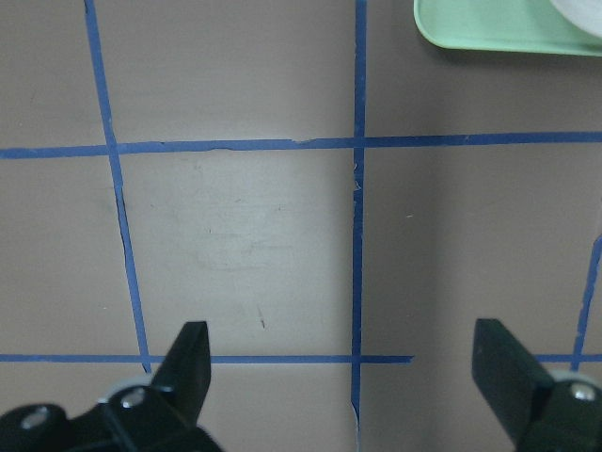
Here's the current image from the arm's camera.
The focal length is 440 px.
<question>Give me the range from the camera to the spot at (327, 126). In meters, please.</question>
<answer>0.413 m, roughly.</answer>
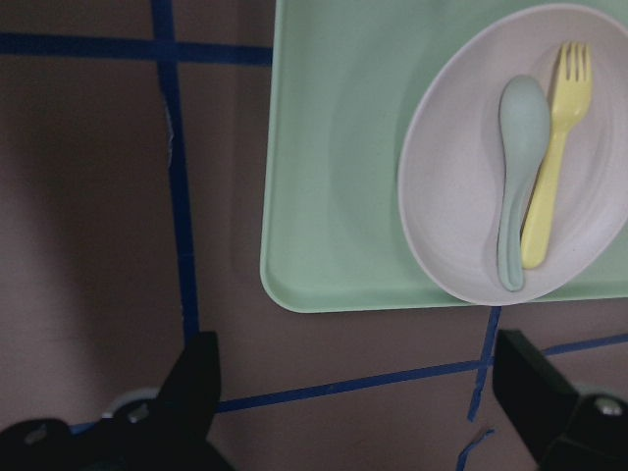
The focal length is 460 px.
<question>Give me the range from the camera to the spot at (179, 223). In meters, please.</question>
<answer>0.270 m, roughly.</answer>
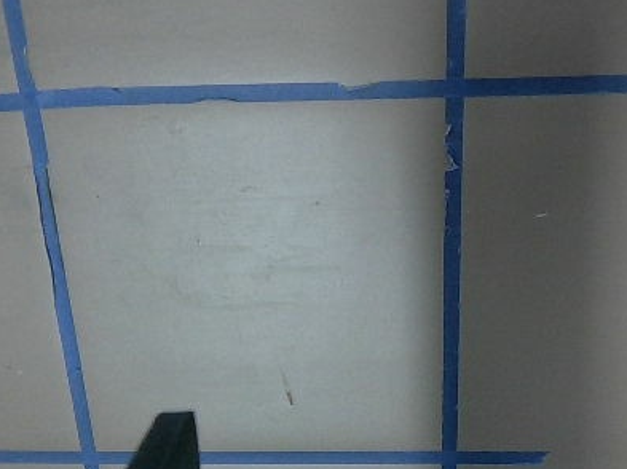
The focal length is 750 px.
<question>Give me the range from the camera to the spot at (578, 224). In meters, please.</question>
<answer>0.422 m, roughly.</answer>
